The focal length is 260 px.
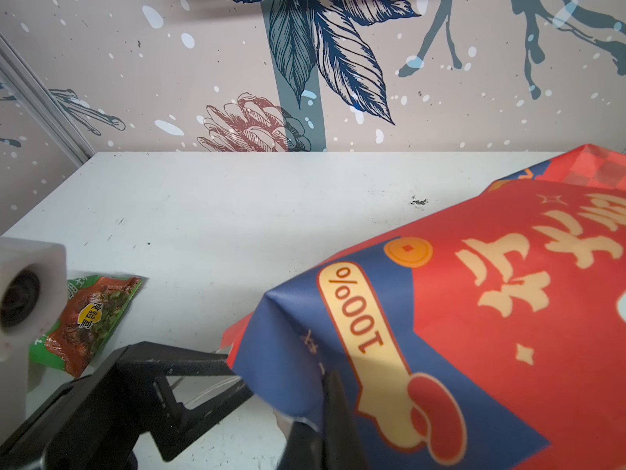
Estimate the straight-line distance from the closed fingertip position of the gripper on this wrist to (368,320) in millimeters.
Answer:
27

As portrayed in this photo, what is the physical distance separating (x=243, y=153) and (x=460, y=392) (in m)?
0.596

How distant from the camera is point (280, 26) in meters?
0.440

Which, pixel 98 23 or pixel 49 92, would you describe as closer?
pixel 98 23

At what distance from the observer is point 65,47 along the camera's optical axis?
0.534 m

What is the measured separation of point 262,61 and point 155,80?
239 mm

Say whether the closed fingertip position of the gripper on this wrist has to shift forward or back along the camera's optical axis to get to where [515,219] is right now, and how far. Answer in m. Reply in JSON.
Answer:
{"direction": "forward", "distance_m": 0.021}

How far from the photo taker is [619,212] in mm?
117

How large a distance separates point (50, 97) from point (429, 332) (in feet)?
2.911

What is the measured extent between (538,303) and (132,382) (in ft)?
0.648

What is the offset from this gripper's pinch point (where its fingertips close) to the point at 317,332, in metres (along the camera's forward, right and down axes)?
(0.004, -0.001, -0.015)

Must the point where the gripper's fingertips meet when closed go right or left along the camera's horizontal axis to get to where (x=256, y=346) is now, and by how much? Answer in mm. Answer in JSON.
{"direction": "left", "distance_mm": 22}

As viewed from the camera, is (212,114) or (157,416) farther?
(212,114)

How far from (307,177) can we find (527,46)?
40.0 centimetres

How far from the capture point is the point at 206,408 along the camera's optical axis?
16.4 cm

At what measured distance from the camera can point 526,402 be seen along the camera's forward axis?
84 millimetres

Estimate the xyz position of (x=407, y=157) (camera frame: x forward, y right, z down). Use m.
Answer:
(0.514, 0.189, -0.144)

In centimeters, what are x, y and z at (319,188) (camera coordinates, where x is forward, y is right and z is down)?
(49.2, 1.2, -8.2)

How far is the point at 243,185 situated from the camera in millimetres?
529

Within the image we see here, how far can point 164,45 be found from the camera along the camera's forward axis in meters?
0.498

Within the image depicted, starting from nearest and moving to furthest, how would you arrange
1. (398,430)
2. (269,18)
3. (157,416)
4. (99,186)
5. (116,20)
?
(398,430) → (157,416) → (269,18) → (116,20) → (99,186)

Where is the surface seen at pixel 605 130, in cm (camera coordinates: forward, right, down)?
(43.8, 51.4, -17.2)

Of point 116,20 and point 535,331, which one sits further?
point 116,20

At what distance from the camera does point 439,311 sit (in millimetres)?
98

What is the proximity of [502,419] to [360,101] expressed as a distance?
51.0 cm

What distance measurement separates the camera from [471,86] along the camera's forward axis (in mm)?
442

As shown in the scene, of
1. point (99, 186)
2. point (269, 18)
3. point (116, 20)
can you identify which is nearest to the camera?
point (269, 18)
